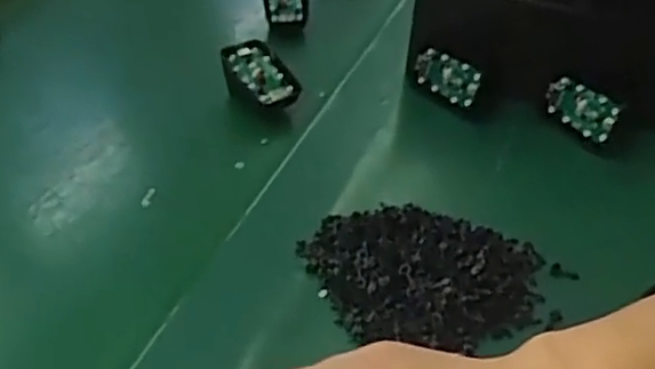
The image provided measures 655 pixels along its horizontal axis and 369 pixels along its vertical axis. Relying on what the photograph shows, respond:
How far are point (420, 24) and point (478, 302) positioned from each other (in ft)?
1.01

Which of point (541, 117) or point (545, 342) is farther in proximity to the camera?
point (541, 117)

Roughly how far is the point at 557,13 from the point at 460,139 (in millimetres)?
213

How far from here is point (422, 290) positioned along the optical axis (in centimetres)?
42.7

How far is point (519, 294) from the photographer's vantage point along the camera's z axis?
437 millimetres

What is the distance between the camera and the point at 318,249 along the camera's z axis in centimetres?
45.5

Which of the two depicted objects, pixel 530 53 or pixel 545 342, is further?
pixel 530 53

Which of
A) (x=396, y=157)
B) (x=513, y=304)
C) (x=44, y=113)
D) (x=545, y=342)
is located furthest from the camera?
(x=44, y=113)

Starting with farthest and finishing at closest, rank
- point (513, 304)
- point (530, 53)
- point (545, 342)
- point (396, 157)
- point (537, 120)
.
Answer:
point (530, 53) > point (537, 120) > point (396, 157) > point (513, 304) > point (545, 342)

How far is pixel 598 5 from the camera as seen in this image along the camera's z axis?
2.348ft

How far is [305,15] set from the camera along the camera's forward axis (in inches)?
27.71

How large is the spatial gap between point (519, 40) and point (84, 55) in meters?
0.44

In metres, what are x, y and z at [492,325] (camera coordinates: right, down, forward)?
(0.090, 0.077, 0.421)

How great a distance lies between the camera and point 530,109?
1.984ft

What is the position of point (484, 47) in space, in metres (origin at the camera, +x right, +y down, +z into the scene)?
(0.148, -0.130, 0.723)

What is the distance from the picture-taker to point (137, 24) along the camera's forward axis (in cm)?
78.4

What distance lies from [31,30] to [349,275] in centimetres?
48.1

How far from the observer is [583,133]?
0.57 metres

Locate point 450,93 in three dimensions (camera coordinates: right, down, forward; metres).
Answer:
(0.097, -0.072, 0.601)

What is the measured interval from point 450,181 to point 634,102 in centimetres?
14.2

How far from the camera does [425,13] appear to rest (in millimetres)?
633

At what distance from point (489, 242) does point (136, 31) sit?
0.48 metres

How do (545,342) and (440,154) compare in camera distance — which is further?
(440,154)
